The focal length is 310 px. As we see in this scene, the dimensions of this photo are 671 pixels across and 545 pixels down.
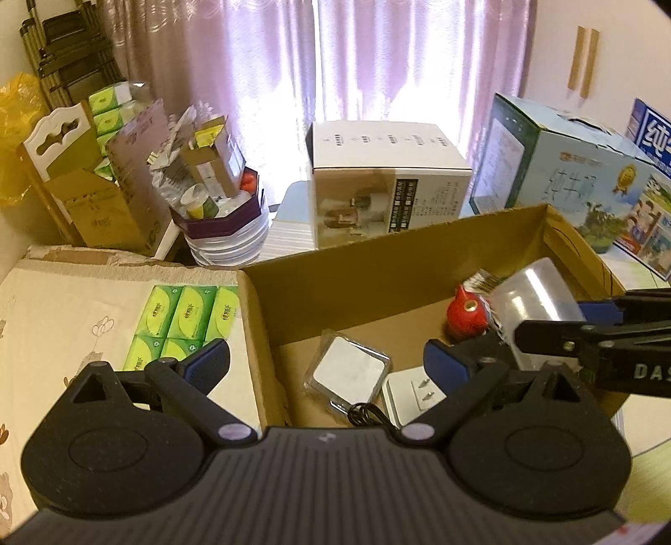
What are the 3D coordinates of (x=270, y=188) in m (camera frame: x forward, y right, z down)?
(1.430, -0.267, -0.369)

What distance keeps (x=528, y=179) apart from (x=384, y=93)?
3.235ft

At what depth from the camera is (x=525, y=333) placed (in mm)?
127

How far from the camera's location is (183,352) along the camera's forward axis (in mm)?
496

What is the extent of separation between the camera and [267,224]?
975mm

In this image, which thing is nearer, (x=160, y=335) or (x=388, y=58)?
(x=160, y=335)

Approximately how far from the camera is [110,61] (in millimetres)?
1000

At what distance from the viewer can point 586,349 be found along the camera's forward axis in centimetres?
8.7

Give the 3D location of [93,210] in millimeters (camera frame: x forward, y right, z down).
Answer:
(710, -675, -163)

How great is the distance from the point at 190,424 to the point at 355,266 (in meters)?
0.203

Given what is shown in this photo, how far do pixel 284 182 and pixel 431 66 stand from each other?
2.745 ft

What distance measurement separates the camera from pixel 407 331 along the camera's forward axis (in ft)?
1.058

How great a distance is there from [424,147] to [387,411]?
0.939 ft

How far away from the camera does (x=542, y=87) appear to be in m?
0.764

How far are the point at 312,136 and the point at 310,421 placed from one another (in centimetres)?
31.3

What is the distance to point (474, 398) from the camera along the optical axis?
0.070 metres

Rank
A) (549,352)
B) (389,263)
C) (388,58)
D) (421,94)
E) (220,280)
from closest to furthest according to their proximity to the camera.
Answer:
(549,352)
(389,263)
(220,280)
(388,58)
(421,94)

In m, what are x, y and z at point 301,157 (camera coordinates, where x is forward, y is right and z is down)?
(1.331, -0.116, -0.487)

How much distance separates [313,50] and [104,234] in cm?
97.1

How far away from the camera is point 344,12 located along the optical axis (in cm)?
86.2

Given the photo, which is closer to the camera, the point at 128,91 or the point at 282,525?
the point at 282,525

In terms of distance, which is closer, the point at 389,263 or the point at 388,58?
the point at 389,263

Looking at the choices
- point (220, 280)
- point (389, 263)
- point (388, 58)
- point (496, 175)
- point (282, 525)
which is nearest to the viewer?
point (282, 525)
